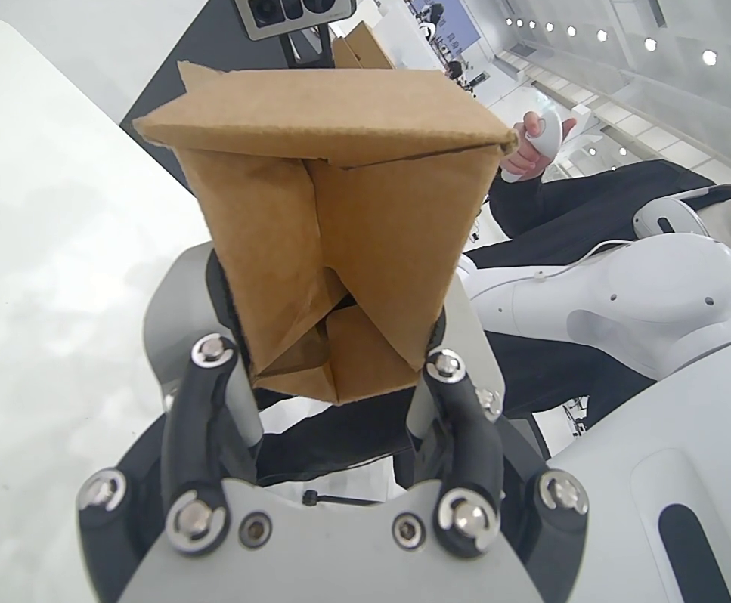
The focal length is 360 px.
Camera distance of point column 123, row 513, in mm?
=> 65 mm
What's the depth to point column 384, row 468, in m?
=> 1.909 m
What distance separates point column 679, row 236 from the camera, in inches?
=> 13.7 in
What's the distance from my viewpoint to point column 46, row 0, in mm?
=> 1268 mm
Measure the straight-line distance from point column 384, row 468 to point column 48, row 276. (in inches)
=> 71.5 in
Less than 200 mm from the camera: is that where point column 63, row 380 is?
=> no
